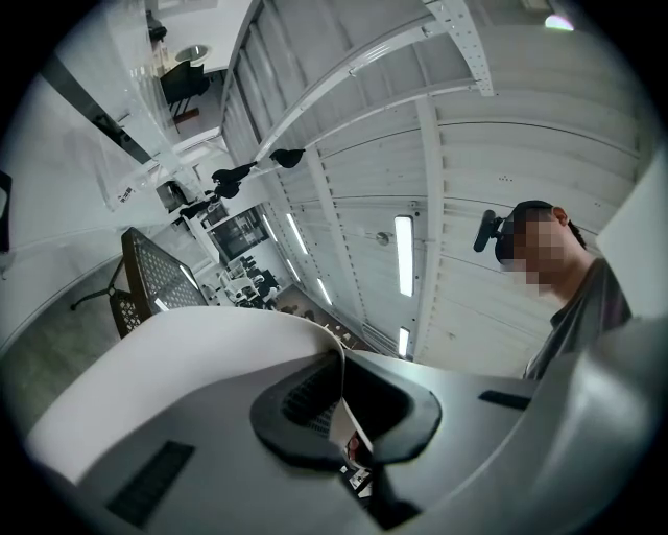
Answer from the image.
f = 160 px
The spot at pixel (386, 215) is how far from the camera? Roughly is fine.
201 cm
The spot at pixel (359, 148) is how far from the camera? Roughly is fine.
166 cm
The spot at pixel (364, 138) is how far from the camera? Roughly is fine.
156 cm
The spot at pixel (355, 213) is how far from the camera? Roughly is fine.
219 cm
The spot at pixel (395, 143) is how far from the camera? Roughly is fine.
146 cm
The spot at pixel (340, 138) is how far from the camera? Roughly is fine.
166 cm
